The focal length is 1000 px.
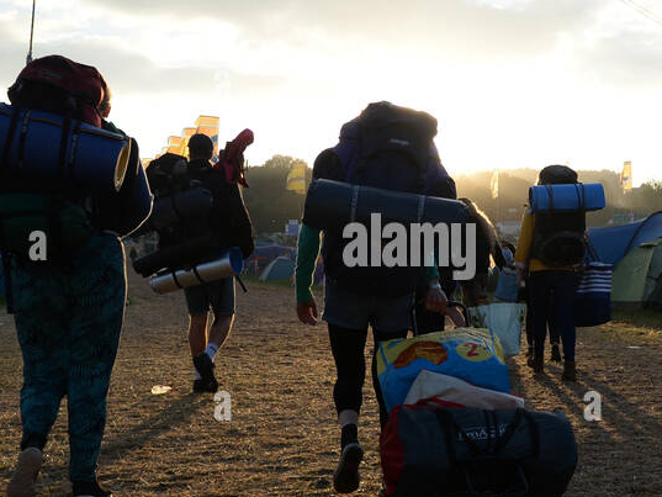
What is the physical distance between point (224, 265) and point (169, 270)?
422mm

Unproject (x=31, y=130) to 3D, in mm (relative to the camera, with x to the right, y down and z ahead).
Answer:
(-1350, -531, 4708)

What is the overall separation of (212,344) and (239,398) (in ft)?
1.83

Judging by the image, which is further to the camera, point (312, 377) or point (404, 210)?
point (312, 377)

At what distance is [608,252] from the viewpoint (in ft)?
72.1

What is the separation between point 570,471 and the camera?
14.2 feet

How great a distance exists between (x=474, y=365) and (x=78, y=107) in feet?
7.44

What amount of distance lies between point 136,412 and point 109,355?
10.7 ft

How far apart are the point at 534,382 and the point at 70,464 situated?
18.9 ft

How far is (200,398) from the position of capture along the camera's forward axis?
29.7 feet

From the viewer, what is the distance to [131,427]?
25.0ft

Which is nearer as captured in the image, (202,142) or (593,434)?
(593,434)

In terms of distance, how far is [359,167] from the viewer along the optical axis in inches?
197

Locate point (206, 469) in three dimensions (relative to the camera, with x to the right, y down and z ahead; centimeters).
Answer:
(-76, 135, 614)

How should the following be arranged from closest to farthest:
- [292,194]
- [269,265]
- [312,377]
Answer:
1. [312,377]
2. [269,265]
3. [292,194]

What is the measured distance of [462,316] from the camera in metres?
5.41

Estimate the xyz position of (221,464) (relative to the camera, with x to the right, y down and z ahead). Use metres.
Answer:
(-0.68, 1.35, 6.29)

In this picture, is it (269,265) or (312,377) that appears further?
(269,265)

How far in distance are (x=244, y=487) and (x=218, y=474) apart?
1.34ft

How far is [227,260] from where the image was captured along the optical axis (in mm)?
7938

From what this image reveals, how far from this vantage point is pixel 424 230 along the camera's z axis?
4.81 m

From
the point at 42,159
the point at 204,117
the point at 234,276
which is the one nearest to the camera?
the point at 42,159

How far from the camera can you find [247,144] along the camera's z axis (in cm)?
842
